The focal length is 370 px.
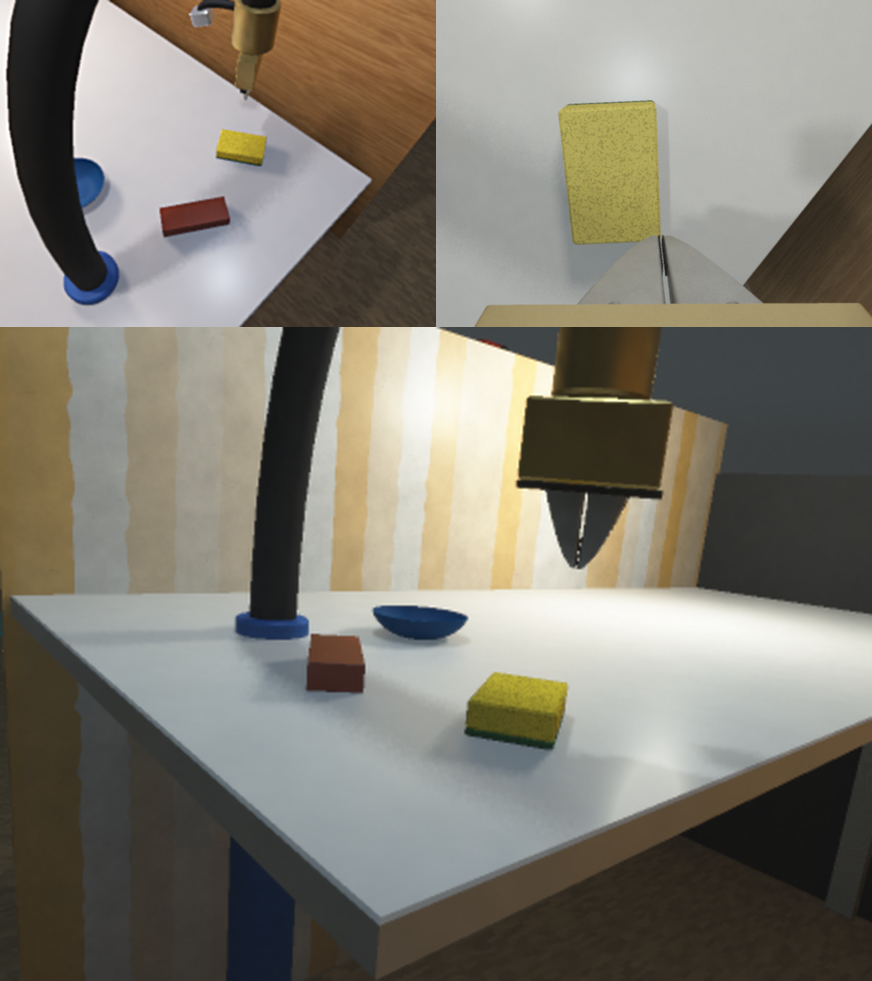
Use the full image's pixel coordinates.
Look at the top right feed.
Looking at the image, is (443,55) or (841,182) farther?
(841,182)

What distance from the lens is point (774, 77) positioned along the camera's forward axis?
28.3 centimetres

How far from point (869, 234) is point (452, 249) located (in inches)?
27.64

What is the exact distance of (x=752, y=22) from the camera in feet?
0.89

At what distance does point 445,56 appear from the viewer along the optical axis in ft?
0.88

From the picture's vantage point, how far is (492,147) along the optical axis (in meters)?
0.29

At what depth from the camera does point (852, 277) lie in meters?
0.69

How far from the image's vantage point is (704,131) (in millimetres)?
293

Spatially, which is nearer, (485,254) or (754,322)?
(754,322)

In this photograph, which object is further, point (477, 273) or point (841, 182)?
point (841, 182)

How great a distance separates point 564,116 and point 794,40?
6.96 inches

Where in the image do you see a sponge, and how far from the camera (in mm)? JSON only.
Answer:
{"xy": [611, 170], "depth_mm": 269}

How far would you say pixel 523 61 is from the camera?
0.27 metres

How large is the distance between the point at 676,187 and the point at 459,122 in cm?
17.9

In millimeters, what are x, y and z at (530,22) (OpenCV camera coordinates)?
(-89, -102, 265)

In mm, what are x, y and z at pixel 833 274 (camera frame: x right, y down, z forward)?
(351, 216, 735)

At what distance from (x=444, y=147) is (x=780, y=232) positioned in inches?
11.20

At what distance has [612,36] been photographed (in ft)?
0.89
